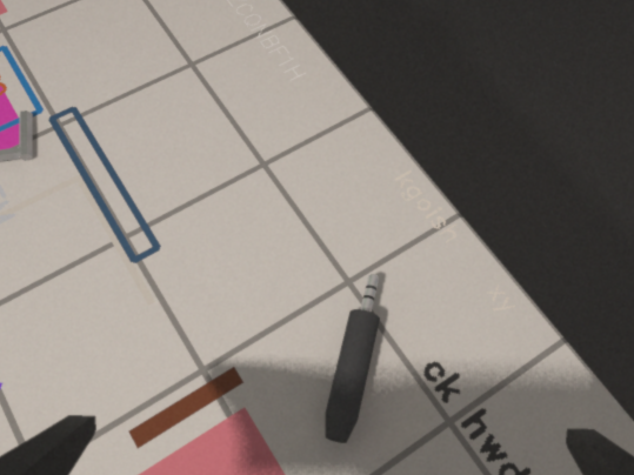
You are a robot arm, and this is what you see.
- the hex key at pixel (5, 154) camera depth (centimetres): 22.5
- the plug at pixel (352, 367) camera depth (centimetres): 18.7
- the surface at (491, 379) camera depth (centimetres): 19.5
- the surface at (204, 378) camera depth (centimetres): 19.5
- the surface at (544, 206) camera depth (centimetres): 128.2
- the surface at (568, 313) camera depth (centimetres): 118.1
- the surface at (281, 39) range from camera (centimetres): 25.5
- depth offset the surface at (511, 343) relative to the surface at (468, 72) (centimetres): -123.2
